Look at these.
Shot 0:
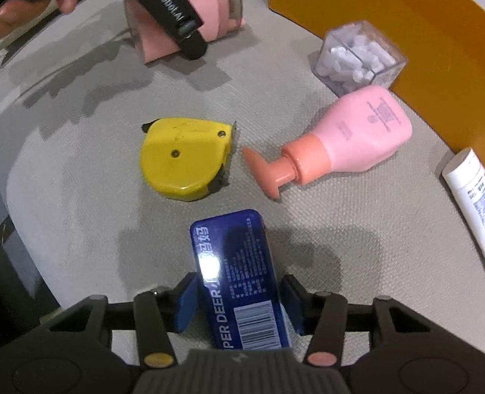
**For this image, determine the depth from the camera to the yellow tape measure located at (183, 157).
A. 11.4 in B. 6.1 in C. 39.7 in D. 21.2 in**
B

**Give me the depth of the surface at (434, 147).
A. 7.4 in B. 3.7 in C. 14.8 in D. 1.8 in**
A

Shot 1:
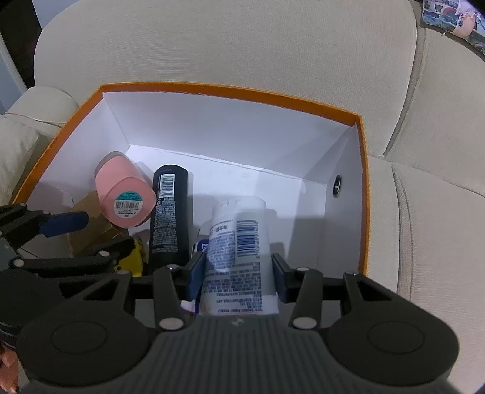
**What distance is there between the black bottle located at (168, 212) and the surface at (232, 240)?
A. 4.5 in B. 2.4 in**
A

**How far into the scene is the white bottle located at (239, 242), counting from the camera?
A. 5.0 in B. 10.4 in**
A

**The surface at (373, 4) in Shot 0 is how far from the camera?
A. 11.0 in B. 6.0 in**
B

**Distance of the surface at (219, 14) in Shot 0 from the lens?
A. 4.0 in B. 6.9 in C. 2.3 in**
B

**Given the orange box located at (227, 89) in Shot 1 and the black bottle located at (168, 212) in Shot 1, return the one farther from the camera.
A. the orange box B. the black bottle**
B

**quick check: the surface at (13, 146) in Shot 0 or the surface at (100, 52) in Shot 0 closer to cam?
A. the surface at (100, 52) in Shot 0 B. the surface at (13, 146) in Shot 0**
B

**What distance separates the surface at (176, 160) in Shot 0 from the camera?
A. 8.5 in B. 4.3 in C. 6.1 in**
C

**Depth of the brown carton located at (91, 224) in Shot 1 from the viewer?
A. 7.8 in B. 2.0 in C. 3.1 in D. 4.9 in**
A

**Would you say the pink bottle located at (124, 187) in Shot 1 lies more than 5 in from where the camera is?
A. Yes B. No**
A

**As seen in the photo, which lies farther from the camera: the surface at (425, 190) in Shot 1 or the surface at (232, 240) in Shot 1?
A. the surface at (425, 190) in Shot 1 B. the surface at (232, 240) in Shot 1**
A

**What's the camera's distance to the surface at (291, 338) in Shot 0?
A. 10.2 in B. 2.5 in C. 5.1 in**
C

